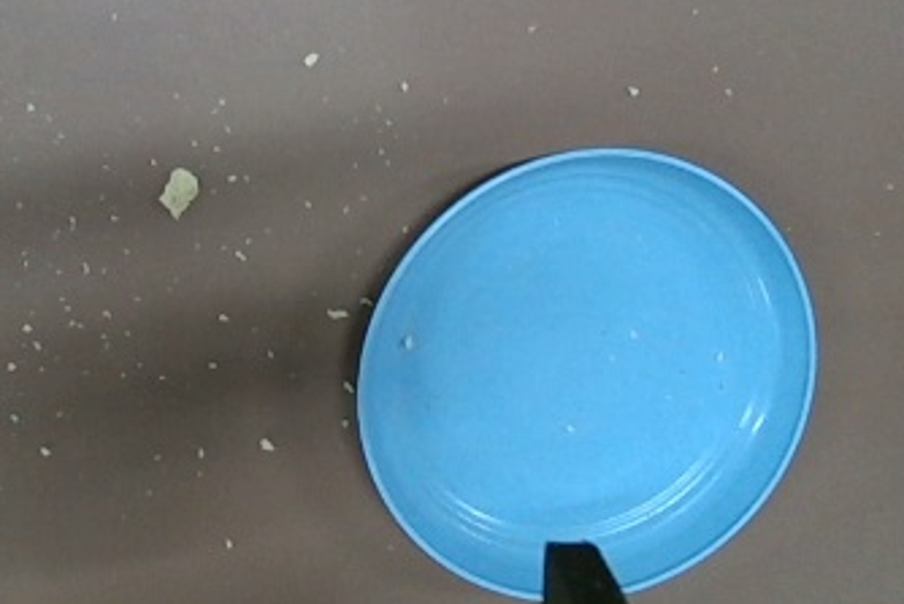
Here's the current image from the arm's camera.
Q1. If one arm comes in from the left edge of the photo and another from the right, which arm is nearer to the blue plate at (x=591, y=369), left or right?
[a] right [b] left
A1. [a]

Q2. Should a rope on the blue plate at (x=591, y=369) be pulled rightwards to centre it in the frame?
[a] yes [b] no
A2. [b]

